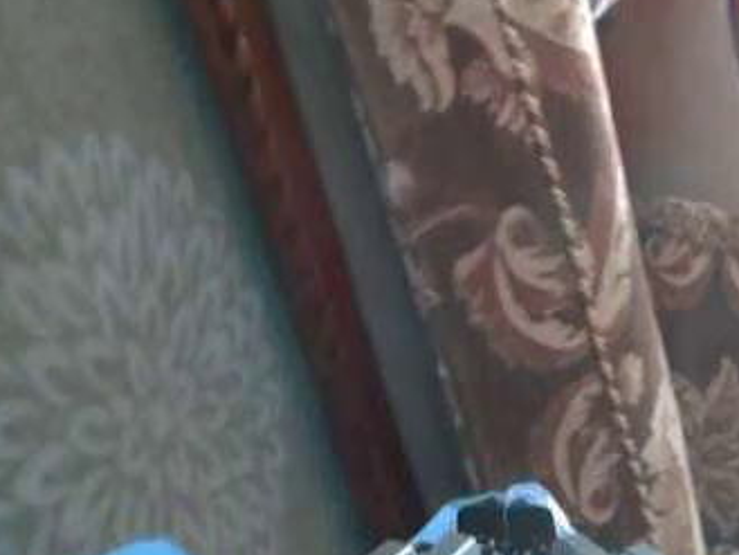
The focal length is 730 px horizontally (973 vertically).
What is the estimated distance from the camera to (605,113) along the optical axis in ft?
2.33

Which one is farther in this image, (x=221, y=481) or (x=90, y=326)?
(x=221, y=481)

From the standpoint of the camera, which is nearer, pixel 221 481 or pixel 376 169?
pixel 376 169

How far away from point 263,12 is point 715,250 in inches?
35.59

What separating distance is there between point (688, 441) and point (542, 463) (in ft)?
2.39

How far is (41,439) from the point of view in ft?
2.13

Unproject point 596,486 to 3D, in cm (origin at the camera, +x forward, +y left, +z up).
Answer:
(74.5, -23.9, -16.5)

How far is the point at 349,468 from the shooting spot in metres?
0.89

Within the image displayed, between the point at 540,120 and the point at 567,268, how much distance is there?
11.2 centimetres

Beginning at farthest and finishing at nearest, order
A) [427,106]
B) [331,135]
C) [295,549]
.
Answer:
[295,549]
[331,135]
[427,106]

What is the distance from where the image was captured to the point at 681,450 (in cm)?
83.3

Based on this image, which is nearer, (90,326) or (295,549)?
(90,326)

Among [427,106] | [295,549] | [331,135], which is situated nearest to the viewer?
[427,106]

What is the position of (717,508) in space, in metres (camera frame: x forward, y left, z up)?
(1.371, -0.691, -0.345)

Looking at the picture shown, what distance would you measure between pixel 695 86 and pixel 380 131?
989 millimetres

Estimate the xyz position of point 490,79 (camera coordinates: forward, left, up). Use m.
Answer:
(0.651, -0.110, 0.134)

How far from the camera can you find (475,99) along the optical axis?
65.8 centimetres

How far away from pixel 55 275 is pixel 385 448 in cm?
38.7

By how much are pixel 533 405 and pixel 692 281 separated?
0.69m

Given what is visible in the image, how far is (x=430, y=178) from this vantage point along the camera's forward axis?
68.4 cm

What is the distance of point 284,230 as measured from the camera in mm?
828

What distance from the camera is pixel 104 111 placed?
0.78 meters

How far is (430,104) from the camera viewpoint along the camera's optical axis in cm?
66.4
